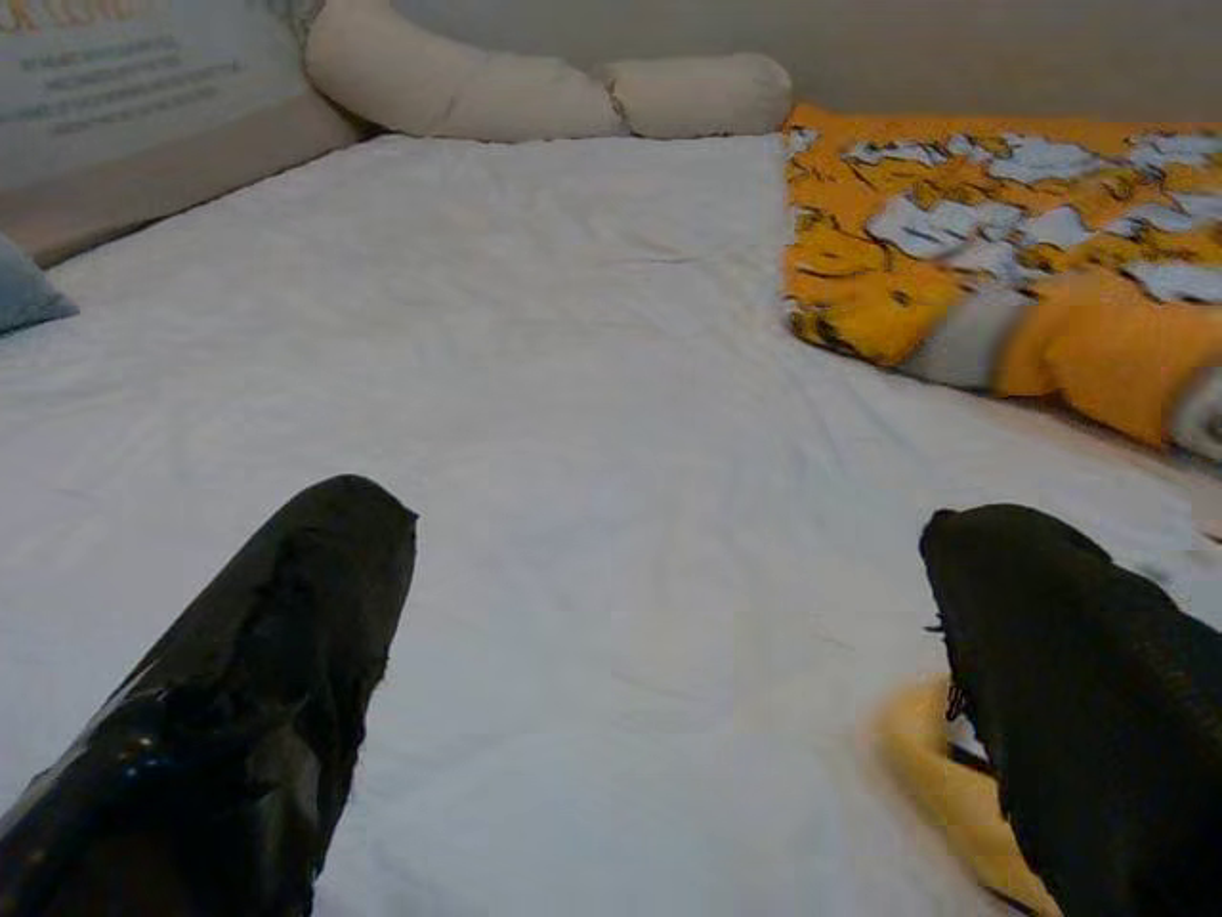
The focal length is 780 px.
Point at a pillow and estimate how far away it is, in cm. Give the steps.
Pixel: (739, 94)
Opposite edges: (617, 102), (790, 91)
Apparent size = √((790 - 617)² + (102 - 91)²) = 173 px
Real size ≈ 25.6 cm
Distance from the camera = focal length · real size / apparent size = 780 · 25.6 / 173 = 115.4 cm
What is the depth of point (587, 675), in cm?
31.5
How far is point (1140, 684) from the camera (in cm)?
6.4
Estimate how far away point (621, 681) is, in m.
0.31
